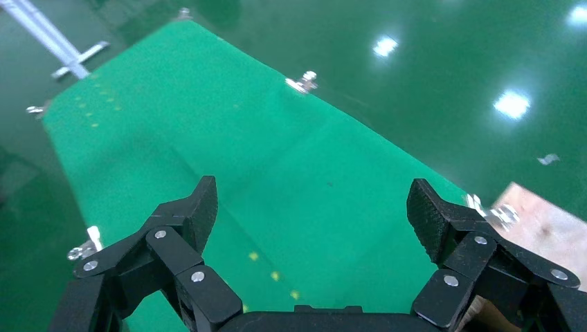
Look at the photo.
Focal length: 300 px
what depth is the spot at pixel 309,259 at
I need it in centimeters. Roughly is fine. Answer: 55 cm
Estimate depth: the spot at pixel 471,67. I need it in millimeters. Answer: 655 mm
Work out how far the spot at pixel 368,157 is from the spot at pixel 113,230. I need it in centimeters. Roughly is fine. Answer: 62 cm
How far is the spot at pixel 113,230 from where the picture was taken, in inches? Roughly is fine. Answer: 28 in
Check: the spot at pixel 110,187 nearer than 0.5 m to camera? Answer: no
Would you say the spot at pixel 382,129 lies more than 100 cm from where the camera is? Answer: no
